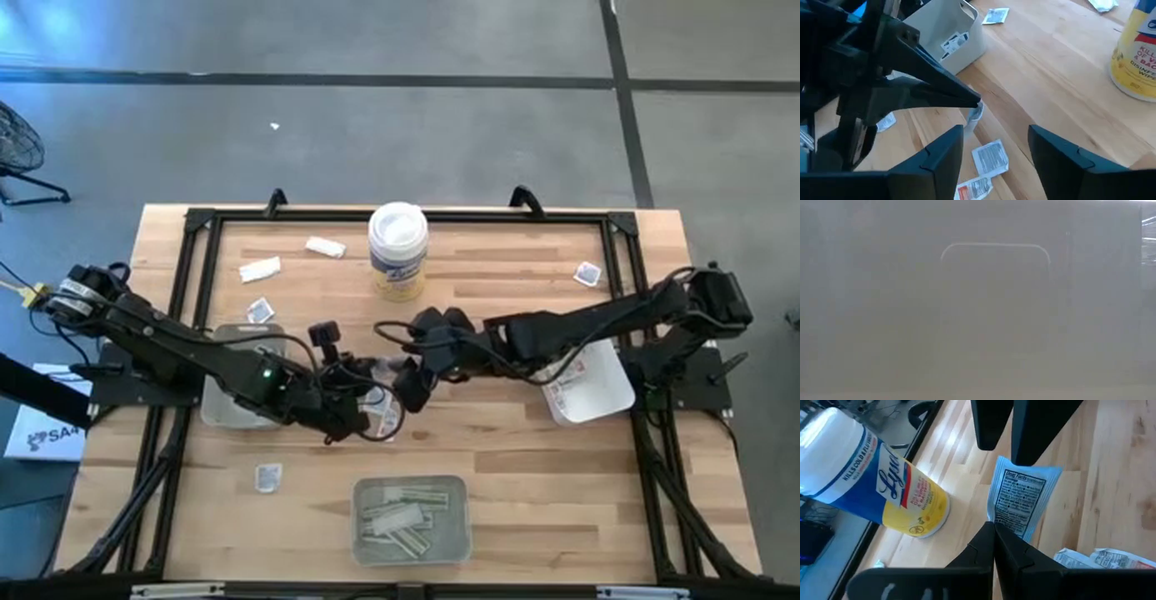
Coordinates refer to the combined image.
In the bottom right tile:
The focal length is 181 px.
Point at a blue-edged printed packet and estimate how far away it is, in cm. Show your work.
Pixel: (1021, 500)
Edges: (991, 481), (1046, 505)
Size in the image = sqrt((1046 - 991)^2 + (505 - 481)^2) = 60 px
Actual size: about 3.4 cm
Depth = focal length * actual size / size in the image = 181 * 3.4 / 60 = 10.3 cm
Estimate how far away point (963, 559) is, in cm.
6.3
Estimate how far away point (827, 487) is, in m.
0.19
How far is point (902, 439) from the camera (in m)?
2.94
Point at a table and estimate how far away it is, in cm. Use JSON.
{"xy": [1111, 483], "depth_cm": 22.6}
